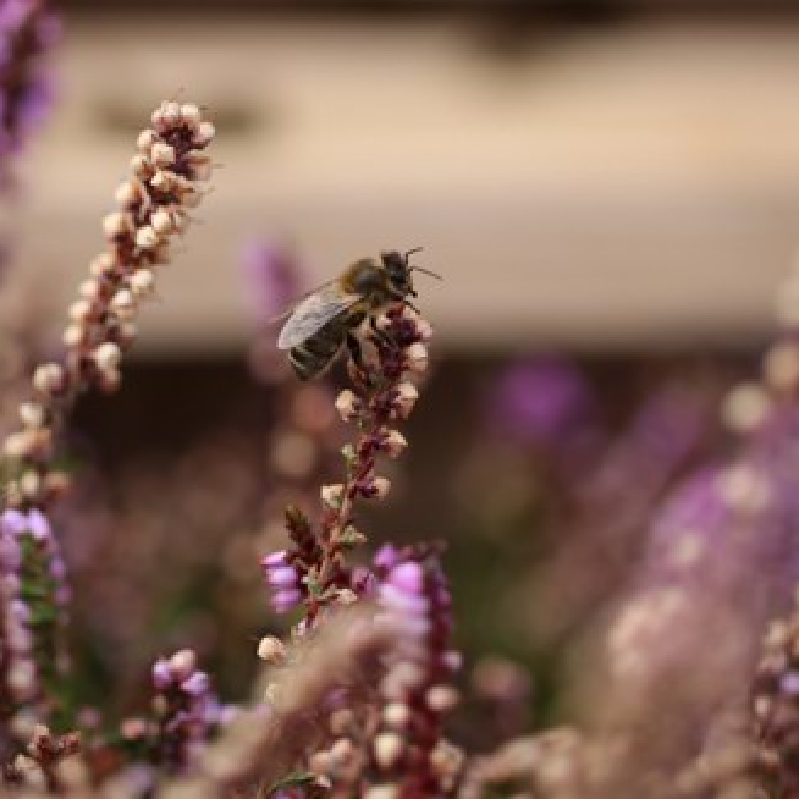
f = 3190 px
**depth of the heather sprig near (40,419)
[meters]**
That's 0.238 meters.

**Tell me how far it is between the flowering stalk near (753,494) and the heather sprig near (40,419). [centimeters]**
I'd say 7.5 centimeters.

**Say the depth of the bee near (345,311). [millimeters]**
The bee near (345,311) sits about 250 millimeters away.

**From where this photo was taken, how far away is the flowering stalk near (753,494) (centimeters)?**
Roughly 28.3 centimeters.

